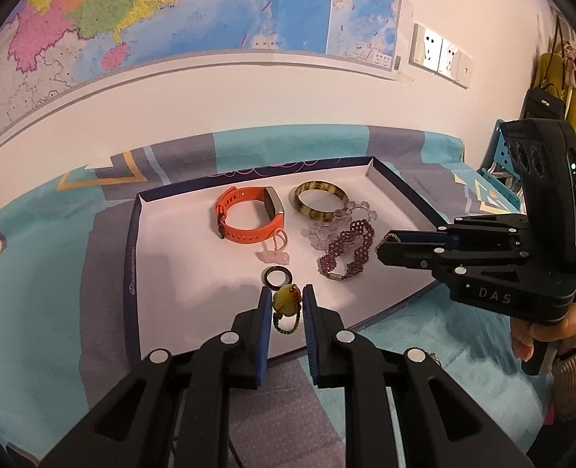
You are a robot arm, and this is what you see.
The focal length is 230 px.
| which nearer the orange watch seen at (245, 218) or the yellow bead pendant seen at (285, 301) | yellow bead pendant |
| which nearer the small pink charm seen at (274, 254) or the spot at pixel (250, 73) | small pink charm seen at (274, 254) |
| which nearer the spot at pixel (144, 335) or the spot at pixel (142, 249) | spot at pixel (144, 335) |
